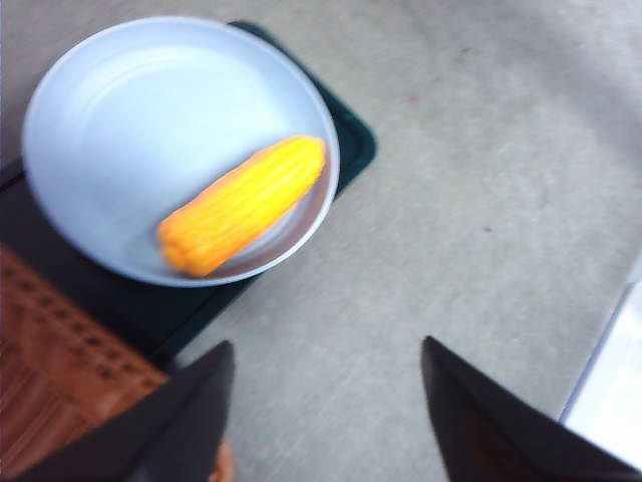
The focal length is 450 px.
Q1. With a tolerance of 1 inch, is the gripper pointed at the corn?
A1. Nope.

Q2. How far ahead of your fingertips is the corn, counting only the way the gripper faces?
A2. About 7.0 inches.

